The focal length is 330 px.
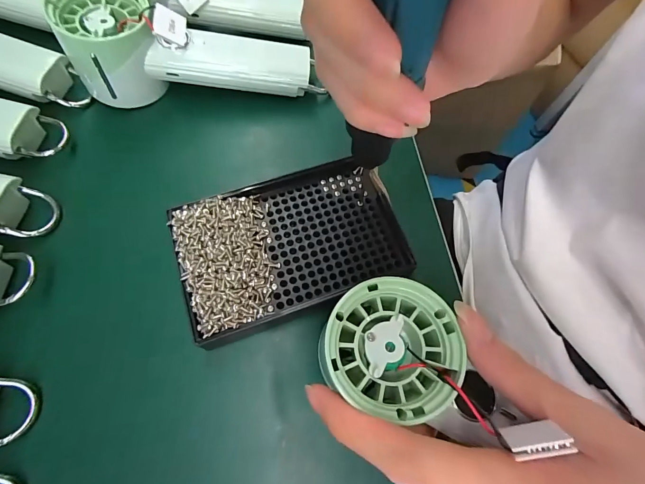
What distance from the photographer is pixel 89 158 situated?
0.250 m

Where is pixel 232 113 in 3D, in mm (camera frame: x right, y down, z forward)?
(-73, -105, 270)

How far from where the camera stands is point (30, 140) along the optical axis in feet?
0.775

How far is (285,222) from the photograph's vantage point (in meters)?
0.221

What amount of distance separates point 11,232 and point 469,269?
0.364 metres

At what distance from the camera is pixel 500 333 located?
295 millimetres

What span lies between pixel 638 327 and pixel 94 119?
1.473ft

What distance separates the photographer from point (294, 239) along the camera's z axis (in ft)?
0.710

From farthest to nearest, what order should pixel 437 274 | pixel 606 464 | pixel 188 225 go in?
pixel 437 274 → pixel 188 225 → pixel 606 464

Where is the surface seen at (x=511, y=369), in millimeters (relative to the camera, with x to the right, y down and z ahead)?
(82, 55, 143)

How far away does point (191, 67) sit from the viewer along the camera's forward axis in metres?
0.246

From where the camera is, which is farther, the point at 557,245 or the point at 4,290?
the point at 557,245

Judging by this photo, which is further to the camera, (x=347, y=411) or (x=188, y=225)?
(x=188, y=225)

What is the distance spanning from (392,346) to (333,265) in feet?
0.222

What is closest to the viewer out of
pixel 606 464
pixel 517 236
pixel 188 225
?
pixel 606 464

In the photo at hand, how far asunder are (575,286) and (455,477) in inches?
8.82

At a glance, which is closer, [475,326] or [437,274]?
[475,326]

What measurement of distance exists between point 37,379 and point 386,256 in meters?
0.225

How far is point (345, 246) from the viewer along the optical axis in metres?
0.217

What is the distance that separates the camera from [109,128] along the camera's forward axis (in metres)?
0.260

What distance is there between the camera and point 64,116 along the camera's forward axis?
25.3 centimetres

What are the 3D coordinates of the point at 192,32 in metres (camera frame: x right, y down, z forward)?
(-0.098, -0.158, 0.250)

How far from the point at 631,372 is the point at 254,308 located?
28.8 centimetres
